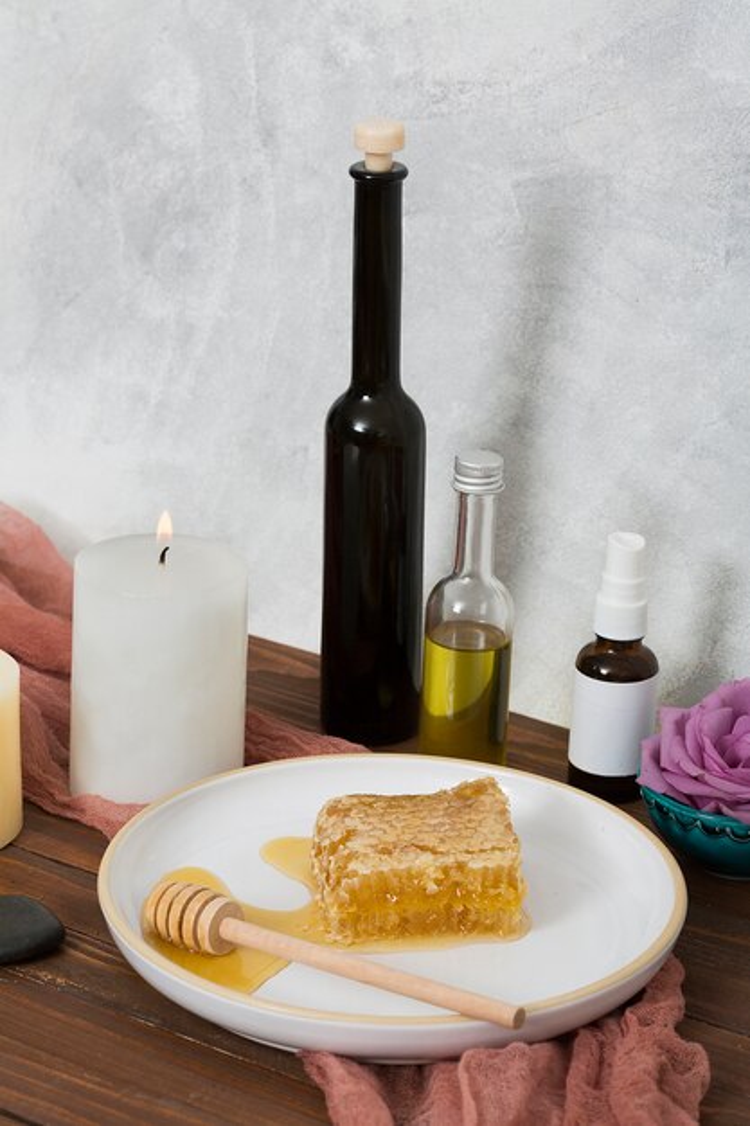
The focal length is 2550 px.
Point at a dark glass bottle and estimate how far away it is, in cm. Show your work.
Position in the image: (375, 499)
Edge pixels: (369, 741), (380, 153)
Size in the image = sqrt((380 - 369)**2 + (741 - 153)**2) = 588 px
Actual size ~ 27.6 cm
Depth = focal length * actual size / size in the image = 2550 * 27.6 / 588 = 119.7 cm
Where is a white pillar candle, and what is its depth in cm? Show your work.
Position in the image: (157, 666)
Edge pixels: (141, 801), (169, 536)
Size in the image = sqrt((169 - 141)**2 + (801 - 536)**2) = 266 px
Actual size ~ 12.0 cm
Depth = focal length * actual size / size in the image = 2550 * 12.0 / 266 = 115.0 cm
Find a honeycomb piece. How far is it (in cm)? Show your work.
Position in the image: (419, 864)
Edge pixels: (313, 867), (518, 860)
Size in the image = sqrt((518 - 313)**2 + (867 - 860)**2) = 205 px
Actual size ~ 8.3 cm
Depth = focal length * actual size / size in the image = 2550 * 8.3 / 205 = 103.2 cm
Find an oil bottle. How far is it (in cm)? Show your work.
Position in the image: (470, 630)
Edge pixels: (463, 756), (481, 450)
Size in the image = sqrt((481 - 463)**2 + (756 - 450)**2) = 307 px
Actual size ~ 14.2 cm
Depth = focal length * actual size / size in the image = 2550 * 14.2 / 307 = 117.9 cm
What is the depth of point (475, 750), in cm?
119.8
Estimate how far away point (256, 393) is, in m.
1.32
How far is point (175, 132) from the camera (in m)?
1.31
